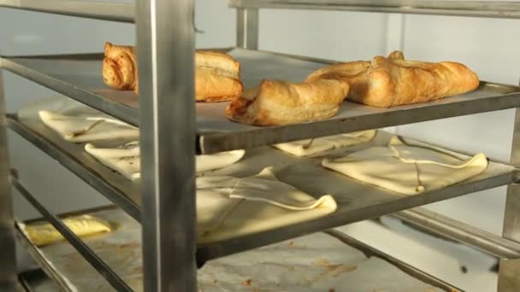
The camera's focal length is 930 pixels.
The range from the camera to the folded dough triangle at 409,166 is 0.865 m.
